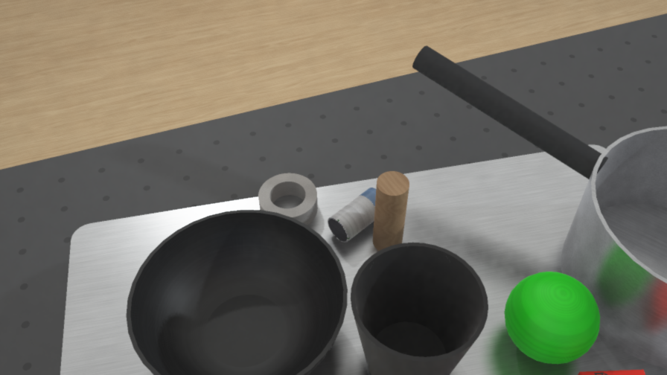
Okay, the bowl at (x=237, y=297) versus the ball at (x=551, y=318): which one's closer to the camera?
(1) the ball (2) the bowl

1

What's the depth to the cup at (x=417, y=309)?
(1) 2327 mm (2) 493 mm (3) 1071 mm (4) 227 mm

2

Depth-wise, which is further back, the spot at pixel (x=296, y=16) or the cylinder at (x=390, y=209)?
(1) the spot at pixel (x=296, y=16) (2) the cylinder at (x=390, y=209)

1

